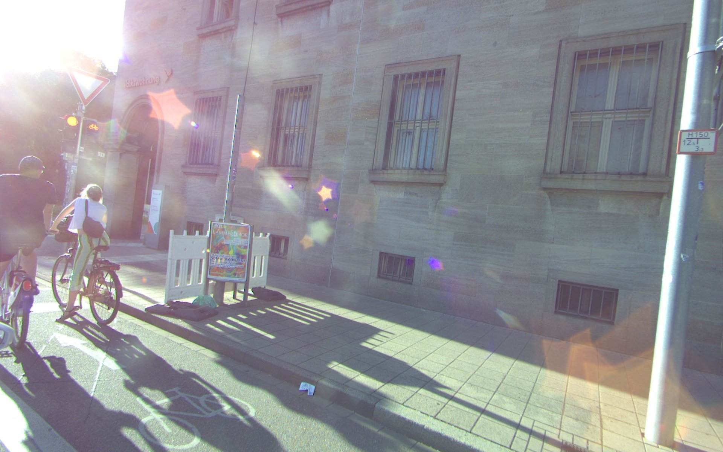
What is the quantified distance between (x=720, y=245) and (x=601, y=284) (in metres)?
1.49

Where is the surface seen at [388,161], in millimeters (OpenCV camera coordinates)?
(538, -1532, 7945)

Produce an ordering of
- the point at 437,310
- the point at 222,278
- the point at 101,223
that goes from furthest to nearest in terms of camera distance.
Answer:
the point at 437,310 → the point at 222,278 → the point at 101,223

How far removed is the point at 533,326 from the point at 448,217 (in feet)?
7.66

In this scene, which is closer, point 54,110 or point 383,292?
point 383,292

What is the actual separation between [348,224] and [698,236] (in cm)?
601

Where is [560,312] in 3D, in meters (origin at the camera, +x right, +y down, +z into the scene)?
(3.23, 1.19, 6.09)

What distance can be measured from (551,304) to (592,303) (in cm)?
58

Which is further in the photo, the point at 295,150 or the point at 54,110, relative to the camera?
the point at 54,110

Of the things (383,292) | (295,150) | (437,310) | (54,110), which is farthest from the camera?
(54,110)

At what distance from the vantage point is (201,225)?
11.1 metres

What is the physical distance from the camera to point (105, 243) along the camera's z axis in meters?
4.83

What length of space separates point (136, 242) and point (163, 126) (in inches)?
166

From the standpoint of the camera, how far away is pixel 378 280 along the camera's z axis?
25.4ft

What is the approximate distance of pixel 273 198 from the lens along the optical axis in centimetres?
946

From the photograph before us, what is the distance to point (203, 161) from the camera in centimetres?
1139

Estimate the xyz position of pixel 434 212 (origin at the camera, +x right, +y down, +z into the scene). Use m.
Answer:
(1.39, -0.44, 7.20)

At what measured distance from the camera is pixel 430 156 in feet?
25.1

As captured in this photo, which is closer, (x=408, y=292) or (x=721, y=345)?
(x=721, y=345)

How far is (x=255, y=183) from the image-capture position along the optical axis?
9844mm

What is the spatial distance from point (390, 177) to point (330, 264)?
7.65ft

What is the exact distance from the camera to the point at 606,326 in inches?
224

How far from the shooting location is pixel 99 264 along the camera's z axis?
15.5 feet
